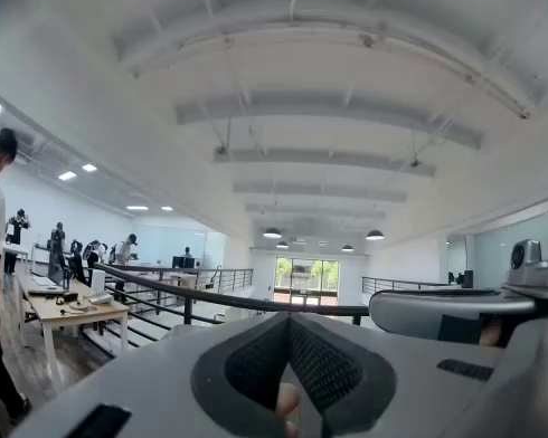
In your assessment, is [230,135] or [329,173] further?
[329,173]

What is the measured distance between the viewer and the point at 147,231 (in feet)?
18.73

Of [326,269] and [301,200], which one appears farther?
[326,269]

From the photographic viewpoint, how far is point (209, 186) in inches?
161.52

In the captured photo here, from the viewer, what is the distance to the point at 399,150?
2905mm

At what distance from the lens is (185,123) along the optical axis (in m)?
2.55

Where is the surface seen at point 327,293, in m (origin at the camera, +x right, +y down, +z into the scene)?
(2.275, 3.214, 6.676)

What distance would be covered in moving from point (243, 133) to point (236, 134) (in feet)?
0.48

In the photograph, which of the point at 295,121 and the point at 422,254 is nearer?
the point at 295,121

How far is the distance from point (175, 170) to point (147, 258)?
4497mm

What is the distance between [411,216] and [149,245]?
914.0 cm

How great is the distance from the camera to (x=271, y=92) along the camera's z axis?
2.18 meters

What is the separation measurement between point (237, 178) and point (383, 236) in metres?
4.54

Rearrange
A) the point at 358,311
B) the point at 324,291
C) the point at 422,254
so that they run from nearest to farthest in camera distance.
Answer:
the point at 358,311 < the point at 422,254 < the point at 324,291

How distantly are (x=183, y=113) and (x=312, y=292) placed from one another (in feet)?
23.98

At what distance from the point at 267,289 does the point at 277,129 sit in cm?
623.9

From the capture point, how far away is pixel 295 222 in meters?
7.58

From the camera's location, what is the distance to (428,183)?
3.68 m

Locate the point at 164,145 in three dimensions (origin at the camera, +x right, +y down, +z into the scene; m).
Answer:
(-1.834, -1.242, 2.502)

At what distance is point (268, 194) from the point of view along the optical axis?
565.3cm

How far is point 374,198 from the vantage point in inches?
187.47

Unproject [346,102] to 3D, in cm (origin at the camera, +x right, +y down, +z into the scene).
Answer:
(103.3, -175.0, 211.6)

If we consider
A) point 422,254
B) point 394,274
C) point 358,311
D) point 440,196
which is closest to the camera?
point 358,311
